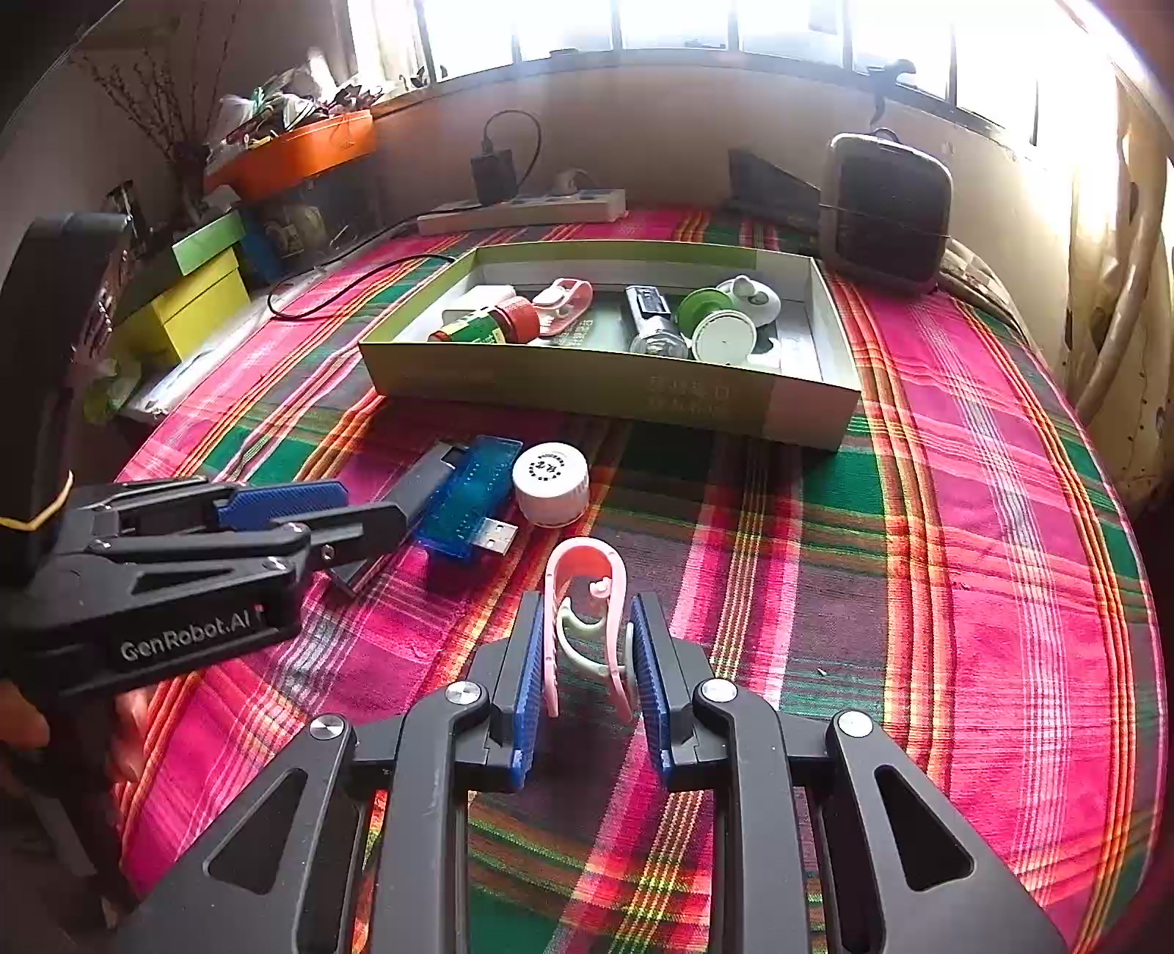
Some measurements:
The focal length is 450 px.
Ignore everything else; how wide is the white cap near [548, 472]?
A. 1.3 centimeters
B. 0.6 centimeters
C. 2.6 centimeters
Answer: C
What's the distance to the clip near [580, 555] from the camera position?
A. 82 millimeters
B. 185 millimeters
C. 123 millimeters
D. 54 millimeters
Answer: C
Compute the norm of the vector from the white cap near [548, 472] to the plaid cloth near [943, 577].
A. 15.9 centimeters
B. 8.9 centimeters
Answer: A
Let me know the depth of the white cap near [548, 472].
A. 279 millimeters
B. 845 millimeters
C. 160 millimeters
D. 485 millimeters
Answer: C
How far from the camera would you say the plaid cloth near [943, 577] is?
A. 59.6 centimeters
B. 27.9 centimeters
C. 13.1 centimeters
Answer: C
